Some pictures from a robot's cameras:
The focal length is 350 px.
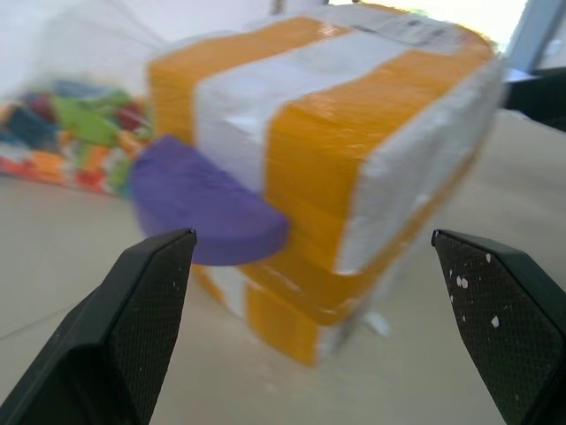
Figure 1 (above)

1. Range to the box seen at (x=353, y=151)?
about 13.5 cm
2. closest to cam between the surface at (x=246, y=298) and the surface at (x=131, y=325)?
the surface at (x=131, y=325)
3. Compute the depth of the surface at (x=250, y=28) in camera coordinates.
about 24.7 cm
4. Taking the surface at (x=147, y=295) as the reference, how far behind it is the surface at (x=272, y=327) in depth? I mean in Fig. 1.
about 18.6 cm
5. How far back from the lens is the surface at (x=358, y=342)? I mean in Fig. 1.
about 27.6 cm
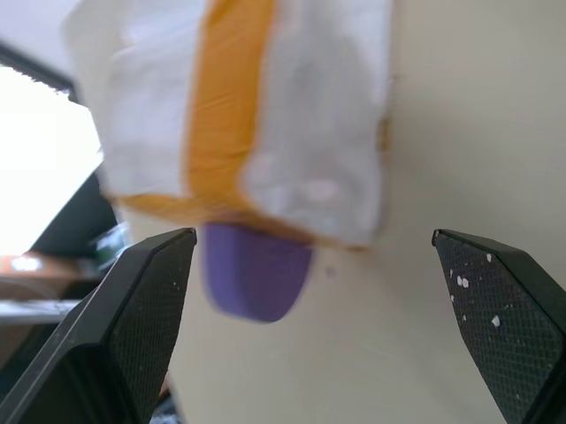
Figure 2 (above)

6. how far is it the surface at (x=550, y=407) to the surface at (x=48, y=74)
about 111.6 cm
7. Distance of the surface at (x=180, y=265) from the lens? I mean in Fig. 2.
about 8.9 cm
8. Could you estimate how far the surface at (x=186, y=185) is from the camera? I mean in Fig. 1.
about 17.9 cm
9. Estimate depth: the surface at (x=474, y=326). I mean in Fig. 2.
about 8.2 cm
